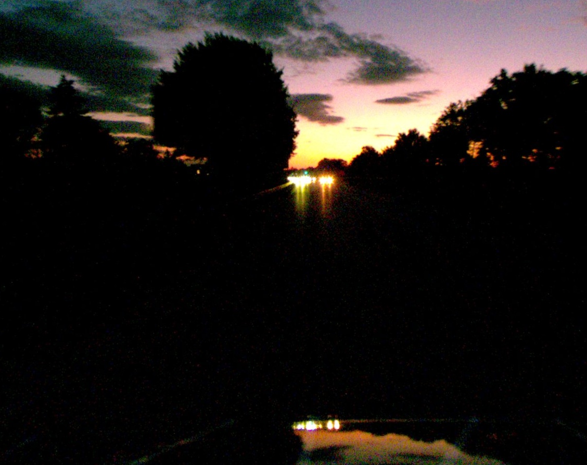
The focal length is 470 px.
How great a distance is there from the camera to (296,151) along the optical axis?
2607 inches

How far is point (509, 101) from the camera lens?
45867mm

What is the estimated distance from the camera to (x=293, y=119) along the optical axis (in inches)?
2042

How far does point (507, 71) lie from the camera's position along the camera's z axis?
156ft

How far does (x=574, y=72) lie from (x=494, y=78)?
11248 mm

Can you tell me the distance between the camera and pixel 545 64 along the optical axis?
1869 inches

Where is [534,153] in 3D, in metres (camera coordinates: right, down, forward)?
(24.18, -7.90, 45.05)

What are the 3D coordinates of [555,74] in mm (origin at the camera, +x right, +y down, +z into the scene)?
(23165, -13791, 38863)

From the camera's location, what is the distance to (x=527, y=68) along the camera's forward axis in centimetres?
4594

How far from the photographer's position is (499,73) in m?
48.7

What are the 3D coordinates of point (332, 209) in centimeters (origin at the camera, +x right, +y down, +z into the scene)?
(194, -111, 2138)

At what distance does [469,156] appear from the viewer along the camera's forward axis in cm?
5884

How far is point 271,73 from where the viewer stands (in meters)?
35.1
